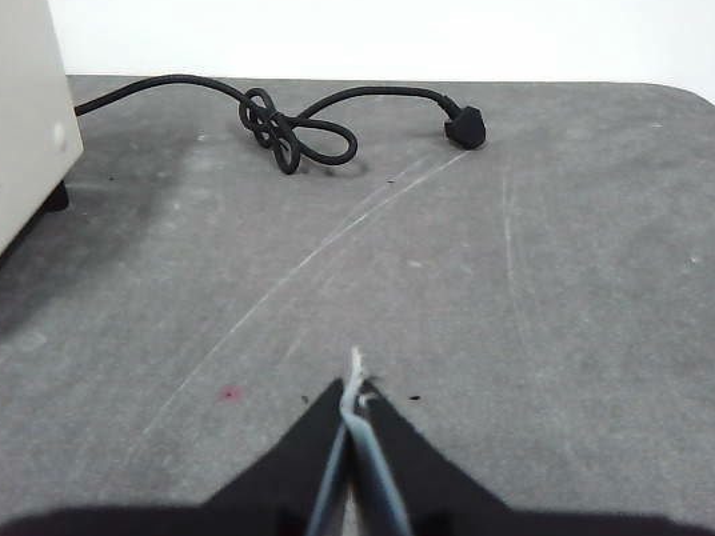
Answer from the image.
Operator: Ranking pixel x=212, y=347 and pixel x=308, y=266 by distance from the camera, which comes out farther?
Robot: I'd go with pixel x=308, y=266.
Operator: Which is closer: pixel x=411, y=263, pixel x=411, y=414?
Robot: Pixel x=411, y=414 is nearer the lens.
Operator: Give an estimate of the distance between pixel x=411, y=263 and pixel x=308, y=266.
Robot: roughly 6.6cm
Operator: How far from the camera would you say pixel x=379, y=175 is?
Robot: Estimated at 49.7cm.
